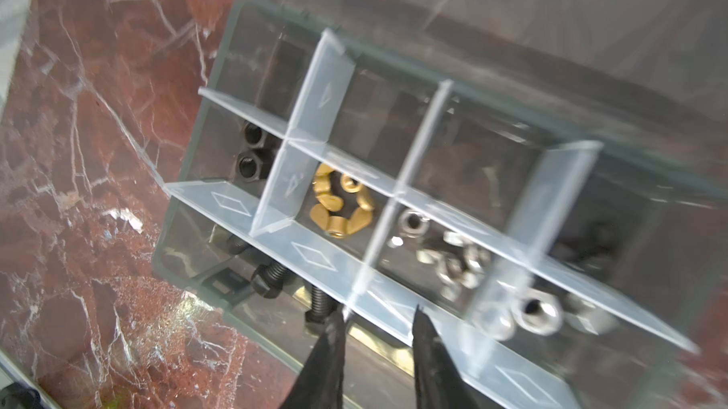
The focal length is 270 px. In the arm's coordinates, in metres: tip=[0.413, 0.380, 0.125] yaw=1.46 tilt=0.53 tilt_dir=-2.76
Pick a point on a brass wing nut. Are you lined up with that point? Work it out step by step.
Brass wing nut: pixel (338, 225)
Spot straight below the gripper: (412, 241)
Error right in the picture ≈ -0.052 m
Error up in the picture ≈ 0.011 m
Picture right, in the arm's axes = (cos(yaw), sin(yaw)) = (cos(1.46), sin(1.46)) = (0.111, 0.994)
Picture up, in the arm's axes = (-sin(yaw), cos(yaw)) = (-0.994, 0.111)
Move = error right × picture right + error up × picture up = -0.052 × (0.111, 0.994) + 0.011 × (-0.994, 0.111) = (-0.017, -0.050) m
Goal = tip + move = (0.413, 0.380) + (-0.017, -0.050) = (0.396, 0.330) m
Length of the move = √((-0.017)² + (-0.050)²) = 0.053 m
Lined up (within 0.02 m)? 0.053 ≥ 0.02, so no
